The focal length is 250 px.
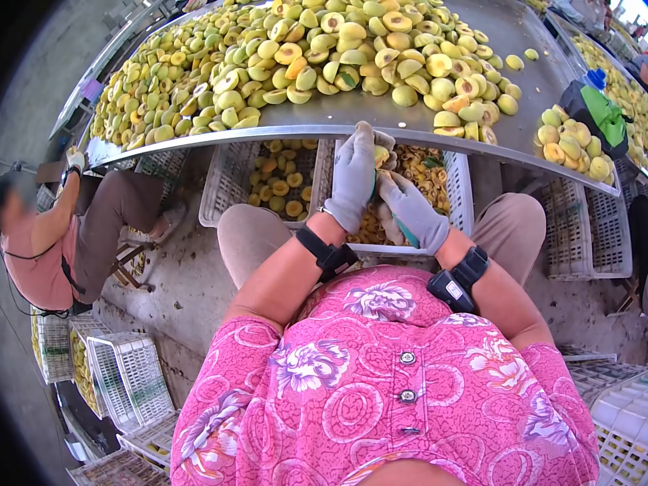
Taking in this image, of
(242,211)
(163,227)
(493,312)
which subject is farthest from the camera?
(163,227)

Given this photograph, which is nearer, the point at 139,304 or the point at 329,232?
the point at 329,232

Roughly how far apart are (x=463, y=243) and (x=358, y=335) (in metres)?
0.192

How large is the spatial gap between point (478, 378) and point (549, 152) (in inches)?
22.29

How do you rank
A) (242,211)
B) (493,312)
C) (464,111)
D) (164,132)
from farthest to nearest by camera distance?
(164,132)
(242,211)
(464,111)
(493,312)

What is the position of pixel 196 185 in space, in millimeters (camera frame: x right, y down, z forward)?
(-628, -276, 1081)

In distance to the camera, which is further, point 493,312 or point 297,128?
point 297,128

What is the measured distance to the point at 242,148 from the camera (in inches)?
34.56

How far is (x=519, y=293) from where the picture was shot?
0.252 meters

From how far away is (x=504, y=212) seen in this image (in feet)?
1.220

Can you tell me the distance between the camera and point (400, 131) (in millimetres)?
416

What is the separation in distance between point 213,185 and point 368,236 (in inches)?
20.36

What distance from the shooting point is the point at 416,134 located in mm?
412

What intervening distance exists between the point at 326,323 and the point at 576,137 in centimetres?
71.9

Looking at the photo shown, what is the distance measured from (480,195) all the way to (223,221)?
0.873m

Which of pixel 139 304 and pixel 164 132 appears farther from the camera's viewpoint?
pixel 139 304

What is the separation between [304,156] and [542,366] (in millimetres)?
1010

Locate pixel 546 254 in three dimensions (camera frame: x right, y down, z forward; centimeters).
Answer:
(92.4, 4.6, 73.3)

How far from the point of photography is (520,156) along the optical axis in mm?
373

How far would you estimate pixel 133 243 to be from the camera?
1078 millimetres

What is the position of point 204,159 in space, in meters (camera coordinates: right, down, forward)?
(-0.630, -0.427, 1.134)

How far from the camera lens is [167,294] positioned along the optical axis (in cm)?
100.0

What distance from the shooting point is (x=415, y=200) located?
318mm
